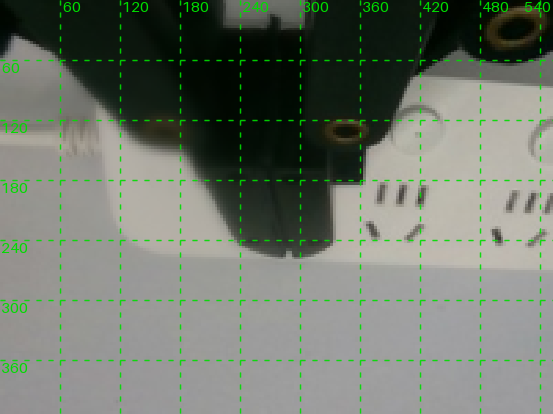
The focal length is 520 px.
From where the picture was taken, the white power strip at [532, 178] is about 157 mm away.
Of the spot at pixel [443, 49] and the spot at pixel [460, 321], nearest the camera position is the spot at pixel [443, 49].
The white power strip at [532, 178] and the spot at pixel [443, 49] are 105 mm apart.
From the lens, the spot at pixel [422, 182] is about 159 mm away.
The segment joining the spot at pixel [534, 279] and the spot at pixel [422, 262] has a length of 81 mm.
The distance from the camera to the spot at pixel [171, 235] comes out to 171 mm.
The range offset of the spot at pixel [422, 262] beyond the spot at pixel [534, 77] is 36 mm.
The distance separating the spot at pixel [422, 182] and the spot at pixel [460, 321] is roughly 111 mm.
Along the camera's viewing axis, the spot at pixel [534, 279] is 224 mm out.
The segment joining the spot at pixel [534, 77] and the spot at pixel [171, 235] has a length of 121 mm.
